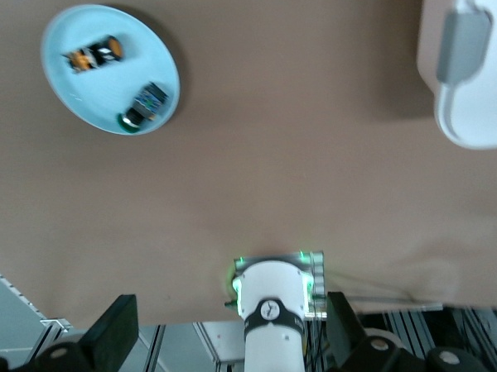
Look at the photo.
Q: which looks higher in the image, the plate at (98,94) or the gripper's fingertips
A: the plate at (98,94)
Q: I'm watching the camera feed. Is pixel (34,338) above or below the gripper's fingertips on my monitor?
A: below
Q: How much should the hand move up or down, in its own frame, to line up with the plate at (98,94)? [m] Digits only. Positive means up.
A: 0.160
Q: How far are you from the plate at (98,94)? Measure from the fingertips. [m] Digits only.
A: 0.439
